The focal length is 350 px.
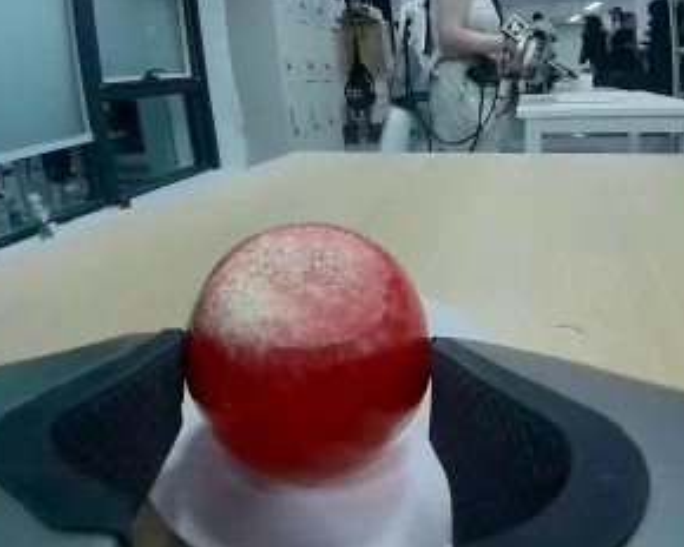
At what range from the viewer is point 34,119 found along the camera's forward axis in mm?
1306

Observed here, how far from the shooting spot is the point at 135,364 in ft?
0.26

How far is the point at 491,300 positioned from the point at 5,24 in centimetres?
220.6

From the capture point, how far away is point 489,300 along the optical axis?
8.02 inches

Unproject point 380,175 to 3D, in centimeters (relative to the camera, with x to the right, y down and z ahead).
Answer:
(5.5, -13.1, 47.1)

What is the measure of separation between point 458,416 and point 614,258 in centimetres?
20.4

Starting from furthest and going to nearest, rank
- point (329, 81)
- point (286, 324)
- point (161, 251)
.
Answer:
point (329, 81) → point (161, 251) → point (286, 324)

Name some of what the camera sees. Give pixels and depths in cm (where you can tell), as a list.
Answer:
- white plate (300, 524)
- red apple (307, 352): 7.8 cm

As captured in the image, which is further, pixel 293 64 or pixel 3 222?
pixel 293 64

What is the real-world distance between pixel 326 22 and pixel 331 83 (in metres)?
0.51

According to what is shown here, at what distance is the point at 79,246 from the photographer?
0.32 meters

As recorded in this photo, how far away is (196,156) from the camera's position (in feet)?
8.13

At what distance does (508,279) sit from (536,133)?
97.9 centimetres

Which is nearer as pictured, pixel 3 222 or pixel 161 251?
pixel 161 251

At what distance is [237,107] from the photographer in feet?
7.09

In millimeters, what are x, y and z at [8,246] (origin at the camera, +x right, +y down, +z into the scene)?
(-1612, -17, 1333)

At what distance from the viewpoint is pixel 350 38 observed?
9.899ft

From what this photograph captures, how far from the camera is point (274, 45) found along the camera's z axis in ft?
6.02
